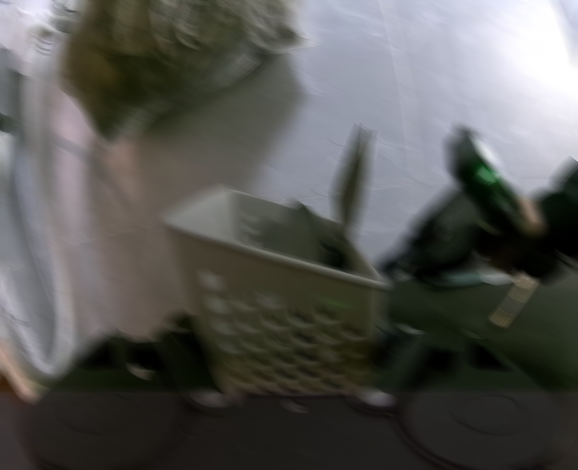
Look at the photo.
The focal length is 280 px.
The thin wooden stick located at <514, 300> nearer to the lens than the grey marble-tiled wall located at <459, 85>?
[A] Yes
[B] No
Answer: [A] Yes
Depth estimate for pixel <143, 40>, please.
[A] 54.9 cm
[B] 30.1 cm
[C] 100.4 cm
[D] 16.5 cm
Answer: [D] 16.5 cm
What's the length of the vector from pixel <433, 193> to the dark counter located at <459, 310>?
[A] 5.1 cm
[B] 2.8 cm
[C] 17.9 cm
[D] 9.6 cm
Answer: [C] 17.9 cm
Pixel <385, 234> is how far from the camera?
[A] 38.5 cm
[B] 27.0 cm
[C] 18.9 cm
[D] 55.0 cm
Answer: [A] 38.5 cm
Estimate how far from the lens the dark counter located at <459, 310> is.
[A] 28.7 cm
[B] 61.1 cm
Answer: [A] 28.7 cm
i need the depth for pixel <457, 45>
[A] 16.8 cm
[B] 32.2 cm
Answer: [B] 32.2 cm
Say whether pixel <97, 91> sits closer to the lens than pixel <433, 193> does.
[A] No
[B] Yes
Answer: [B] Yes
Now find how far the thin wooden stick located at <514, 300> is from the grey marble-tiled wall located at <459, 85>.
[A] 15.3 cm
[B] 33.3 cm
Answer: [B] 33.3 cm
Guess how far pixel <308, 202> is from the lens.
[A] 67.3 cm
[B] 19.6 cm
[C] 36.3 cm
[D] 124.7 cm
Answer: [C] 36.3 cm
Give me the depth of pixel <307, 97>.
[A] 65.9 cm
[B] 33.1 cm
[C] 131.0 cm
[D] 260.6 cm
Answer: [B] 33.1 cm
